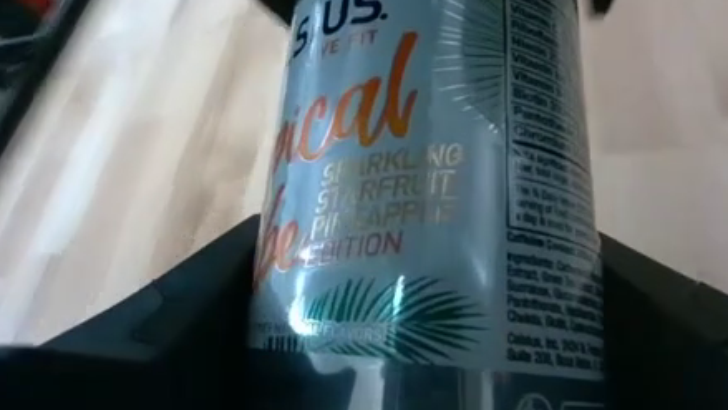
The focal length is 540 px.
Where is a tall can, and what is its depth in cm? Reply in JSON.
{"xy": [427, 322], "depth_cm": 6.5}
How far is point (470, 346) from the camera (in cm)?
6.4
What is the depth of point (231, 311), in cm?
7.8
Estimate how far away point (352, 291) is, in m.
0.069
